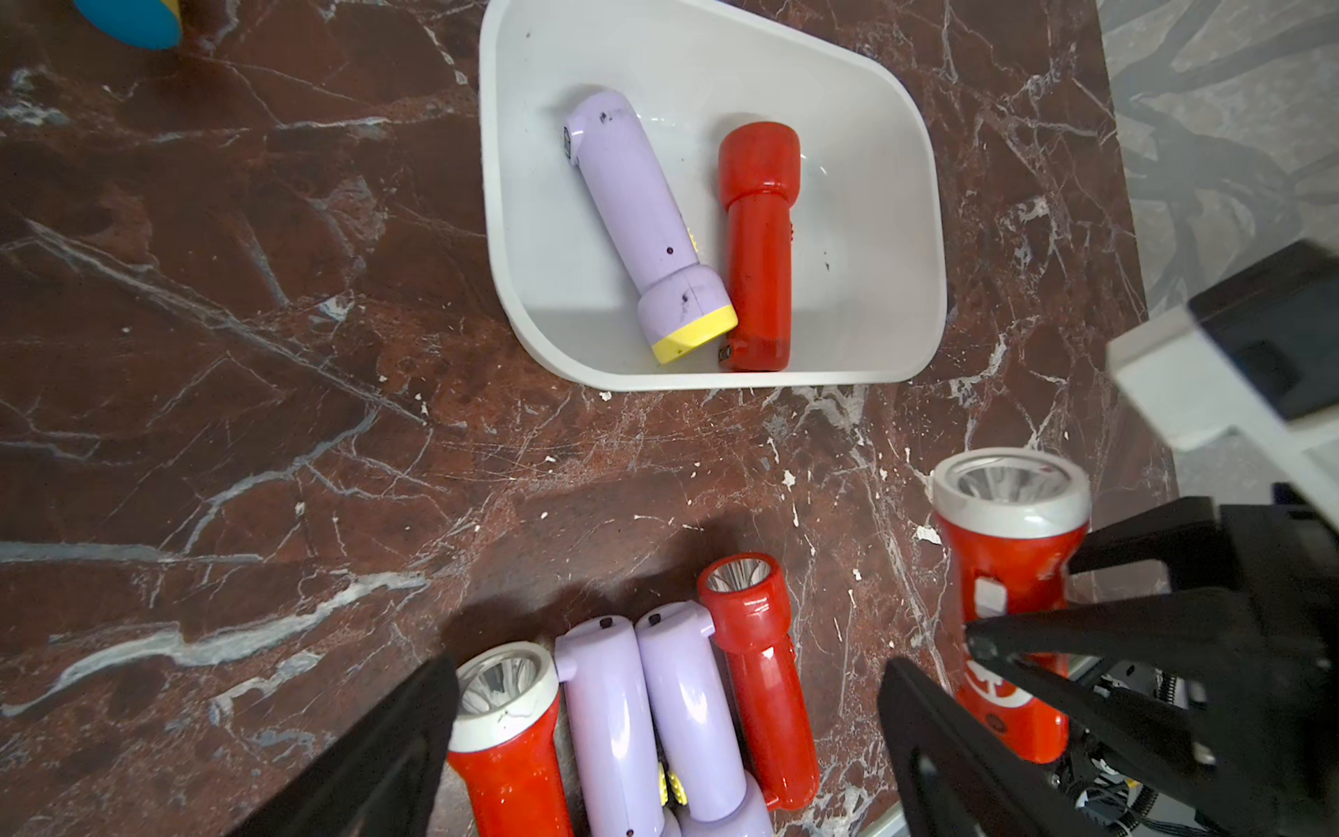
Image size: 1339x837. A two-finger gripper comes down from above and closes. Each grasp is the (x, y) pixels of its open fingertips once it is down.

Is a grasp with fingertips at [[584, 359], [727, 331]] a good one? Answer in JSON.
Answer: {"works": false, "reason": "off_balance"}

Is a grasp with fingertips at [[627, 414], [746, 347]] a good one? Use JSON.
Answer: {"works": false, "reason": "slips"}

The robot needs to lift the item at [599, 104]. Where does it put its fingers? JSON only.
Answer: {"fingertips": [[581, 275], [690, 227]]}

